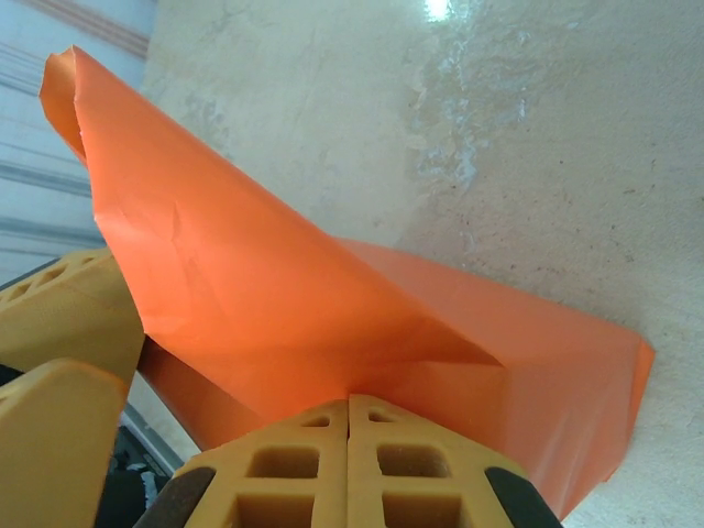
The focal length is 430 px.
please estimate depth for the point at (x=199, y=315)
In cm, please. 9.4
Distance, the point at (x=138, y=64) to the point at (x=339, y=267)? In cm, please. 70.5
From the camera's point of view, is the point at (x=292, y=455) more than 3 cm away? Yes
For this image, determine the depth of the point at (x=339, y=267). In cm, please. 8.3
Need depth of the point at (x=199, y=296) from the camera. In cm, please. 9.2
